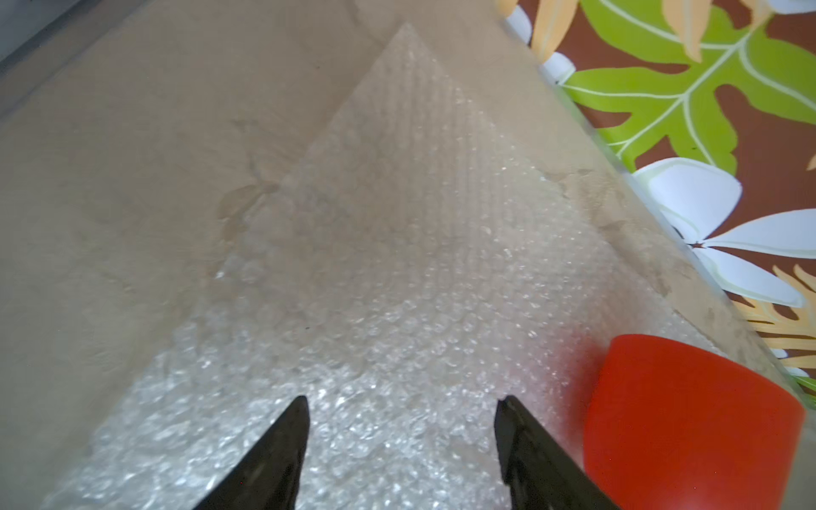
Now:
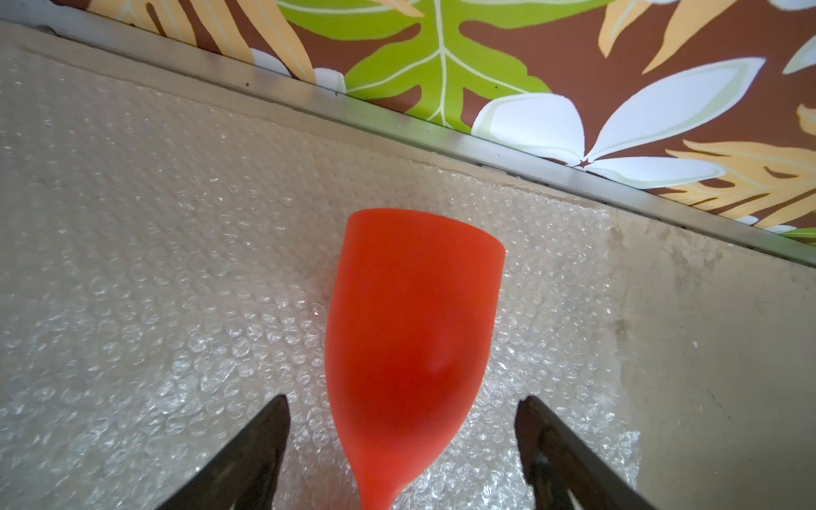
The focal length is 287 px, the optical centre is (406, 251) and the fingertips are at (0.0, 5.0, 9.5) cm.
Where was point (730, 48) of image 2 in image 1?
out of view
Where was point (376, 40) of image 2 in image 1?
[637, 59]
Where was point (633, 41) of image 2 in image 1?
out of view
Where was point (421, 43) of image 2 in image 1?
[671, 82]
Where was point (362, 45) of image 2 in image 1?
[620, 56]
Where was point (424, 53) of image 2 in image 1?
[664, 91]
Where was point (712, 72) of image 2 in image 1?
out of view
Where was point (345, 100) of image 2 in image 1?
[558, 91]
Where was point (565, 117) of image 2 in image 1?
[721, 200]
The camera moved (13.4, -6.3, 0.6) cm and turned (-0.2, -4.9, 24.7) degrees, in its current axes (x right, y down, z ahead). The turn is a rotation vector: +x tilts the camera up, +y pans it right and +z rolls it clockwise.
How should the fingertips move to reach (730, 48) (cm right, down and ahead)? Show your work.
Same point in image 1: out of view, so can't triangulate
Depth ≈ 16.0 cm
Right of the camera ≈ 18.2 cm
Down from the camera ≈ -10.7 cm
From the fingertips = (right, down, depth) - fingertips = (18.2, -10.7, 16.0) - (0.0, 5.0, 9.5) = (18.2, -15.7, 6.5) cm
Is that point where the fingertips would close? no
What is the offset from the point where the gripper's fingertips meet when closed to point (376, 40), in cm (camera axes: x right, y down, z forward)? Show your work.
Same point in image 1: (637, 59)
Lens distortion: small
Corrected for the turn = (637, 59) rotated by (0.2, 4.9, -24.7) degrees = (568, -44)
Parallax in x = 568 - 376 = 192 px
Pixels from centre = 568 - 406 = 162 px
Depth = (focal length * move right - pixels from centre * move ahead) / parallax = (287 * 13.4 - 162 * 0.6) / 192 = (3845.8 - 97.2) / 192 = 3748.6 / 192 = 19.5 cm
Right of the camera ≈ -2.0 cm
Down from the camera ≈ -13.5 cm
From the fingertips = (right, down, depth) - fingertips = (-2.0, -13.5, 19.5) - (0.0, 5.0, 9.5) = (-2.0, -18.5, 10.0) cm
Is that point where the fingertips would close? no
